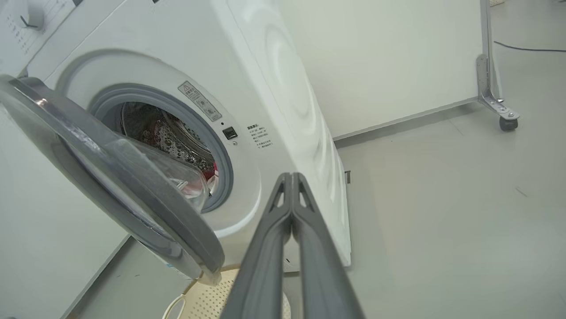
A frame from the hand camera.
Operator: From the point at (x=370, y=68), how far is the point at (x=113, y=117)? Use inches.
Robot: 32.8 inches
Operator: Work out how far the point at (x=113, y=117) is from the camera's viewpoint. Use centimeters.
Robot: 47.7 centimeters
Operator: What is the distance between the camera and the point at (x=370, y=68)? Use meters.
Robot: 0.829 meters
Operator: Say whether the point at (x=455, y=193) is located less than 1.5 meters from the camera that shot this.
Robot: yes
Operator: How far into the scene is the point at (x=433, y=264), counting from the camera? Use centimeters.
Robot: 51.6 centimeters
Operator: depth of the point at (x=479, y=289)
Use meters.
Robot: 0.435 meters
